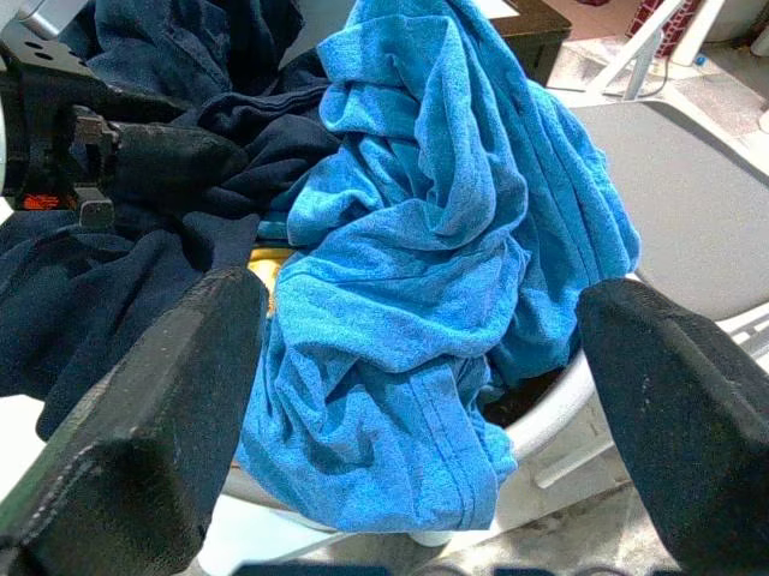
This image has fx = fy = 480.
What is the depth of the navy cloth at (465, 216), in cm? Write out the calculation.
True size ≈ 20.2 cm
Endpoints: (402, 530), (501, 39)
Apparent size = √((501 - 402)² + (530 - 39)²) = 501 px
Depth = focal length × true size / apparent size = 480 × 20.2 / 501 = 19.4 cm
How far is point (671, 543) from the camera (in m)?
0.073
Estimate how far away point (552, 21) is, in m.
0.849
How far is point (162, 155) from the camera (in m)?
0.209
